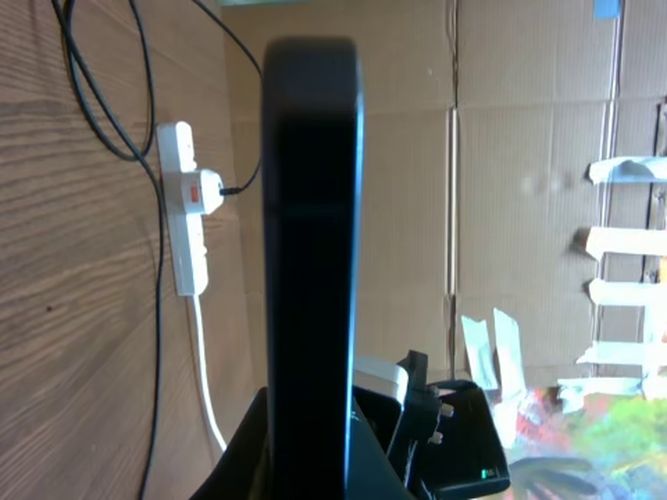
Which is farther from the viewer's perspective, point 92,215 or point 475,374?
point 475,374

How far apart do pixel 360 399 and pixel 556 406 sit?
1.009m

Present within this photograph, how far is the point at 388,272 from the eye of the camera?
3.159ft

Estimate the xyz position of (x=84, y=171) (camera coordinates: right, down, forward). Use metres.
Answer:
(-0.195, -0.061, 0.343)

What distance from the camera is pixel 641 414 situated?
1.043m

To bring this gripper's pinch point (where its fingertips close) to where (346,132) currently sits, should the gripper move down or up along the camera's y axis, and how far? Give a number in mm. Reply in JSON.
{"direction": "up", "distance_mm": 46}

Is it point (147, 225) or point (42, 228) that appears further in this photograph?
point (147, 225)

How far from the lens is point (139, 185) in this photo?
444mm

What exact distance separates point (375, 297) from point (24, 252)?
30.08 inches

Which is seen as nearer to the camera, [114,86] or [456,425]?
[456,425]

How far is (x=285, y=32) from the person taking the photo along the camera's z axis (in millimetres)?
861

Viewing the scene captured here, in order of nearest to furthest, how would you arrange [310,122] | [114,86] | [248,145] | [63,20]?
1. [310,122]
2. [63,20]
3. [114,86]
4. [248,145]

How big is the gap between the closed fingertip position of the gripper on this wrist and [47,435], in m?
0.277

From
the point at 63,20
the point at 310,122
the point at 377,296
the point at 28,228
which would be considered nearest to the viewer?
the point at 310,122

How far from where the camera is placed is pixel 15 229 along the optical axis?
264 mm

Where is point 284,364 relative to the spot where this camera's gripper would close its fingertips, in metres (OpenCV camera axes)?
(-0.001, -0.019, -0.038)

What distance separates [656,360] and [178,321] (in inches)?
40.52

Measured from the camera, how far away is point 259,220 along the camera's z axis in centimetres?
94.1

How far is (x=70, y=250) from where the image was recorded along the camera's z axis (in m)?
0.321

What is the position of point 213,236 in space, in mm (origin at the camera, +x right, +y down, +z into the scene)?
(-191, -21, 710)

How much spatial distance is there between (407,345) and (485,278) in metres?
0.219

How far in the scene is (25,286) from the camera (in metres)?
0.270

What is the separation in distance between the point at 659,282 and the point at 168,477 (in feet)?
3.338

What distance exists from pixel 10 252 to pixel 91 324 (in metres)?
0.103

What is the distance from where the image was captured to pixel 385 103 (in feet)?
2.931

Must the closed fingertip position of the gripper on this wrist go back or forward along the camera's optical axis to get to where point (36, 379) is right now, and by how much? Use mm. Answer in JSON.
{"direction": "forward", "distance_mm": 181}

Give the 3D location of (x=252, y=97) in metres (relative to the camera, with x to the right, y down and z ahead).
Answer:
(-0.162, -0.302, 0.890)
